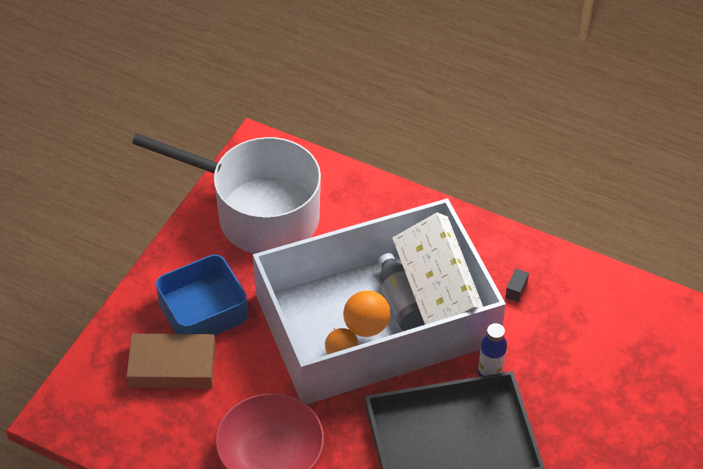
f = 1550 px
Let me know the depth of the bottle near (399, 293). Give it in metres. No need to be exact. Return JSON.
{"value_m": 2.8}

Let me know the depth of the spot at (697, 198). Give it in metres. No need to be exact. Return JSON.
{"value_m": 3.9}

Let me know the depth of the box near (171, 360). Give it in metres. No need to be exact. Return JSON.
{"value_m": 2.7}

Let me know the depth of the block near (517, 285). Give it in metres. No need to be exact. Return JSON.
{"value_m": 2.8}

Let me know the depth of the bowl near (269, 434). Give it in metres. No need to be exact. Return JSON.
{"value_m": 2.7}

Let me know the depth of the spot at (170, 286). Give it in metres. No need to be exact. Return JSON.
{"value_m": 2.9}

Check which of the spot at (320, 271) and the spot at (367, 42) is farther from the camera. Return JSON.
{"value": "spot at (367, 42)"}

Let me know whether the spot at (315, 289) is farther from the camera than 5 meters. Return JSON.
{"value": false}

